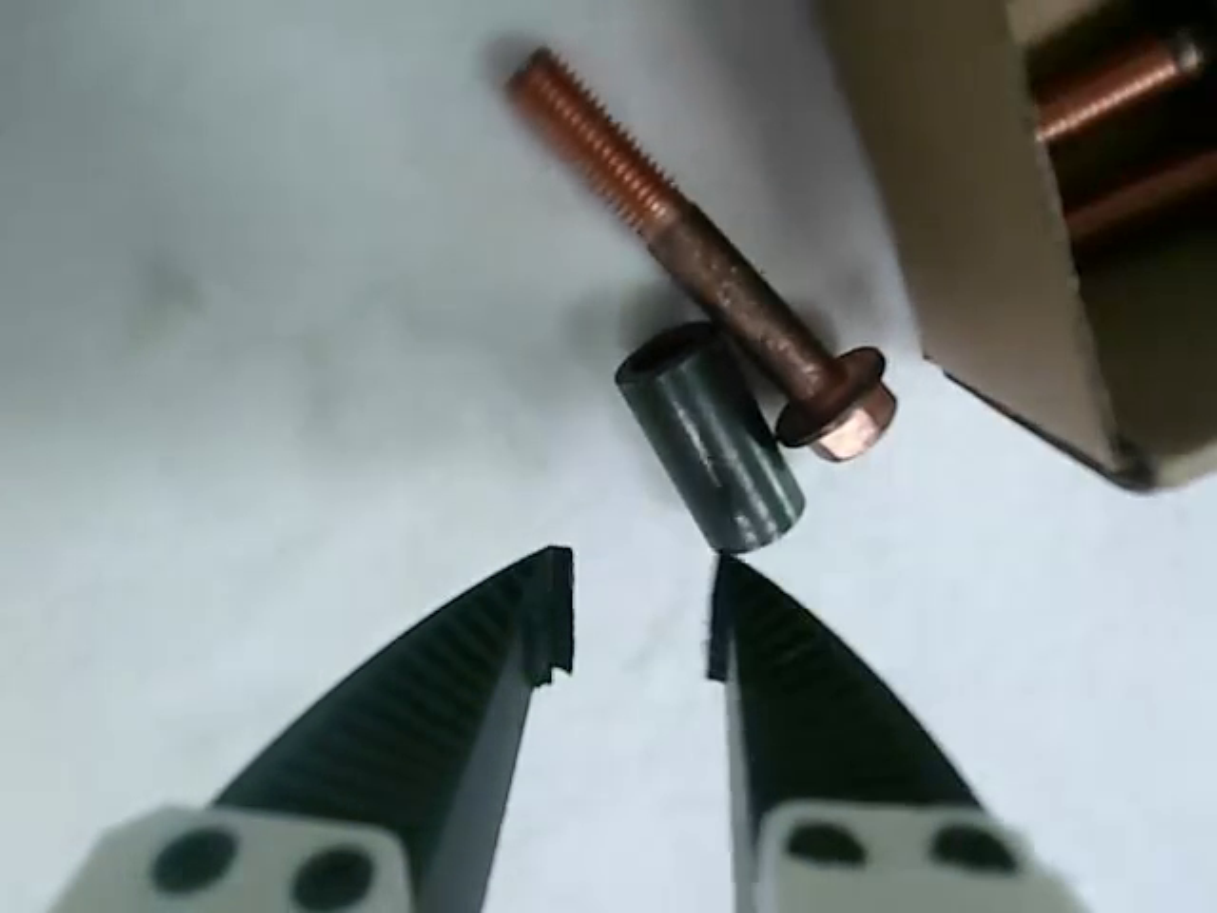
width across the dark sleeve seen at column 708, row 436	17 mm
shallower of the cardboard box seen at column 961, row 212 and the dark sleeve seen at column 708, row 436	the cardboard box
distance from camera to the copper bolt seen at column 685, row 238	125 mm
